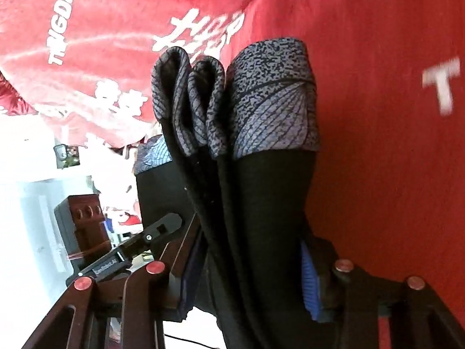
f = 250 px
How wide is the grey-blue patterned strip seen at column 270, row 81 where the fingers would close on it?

0.037 m

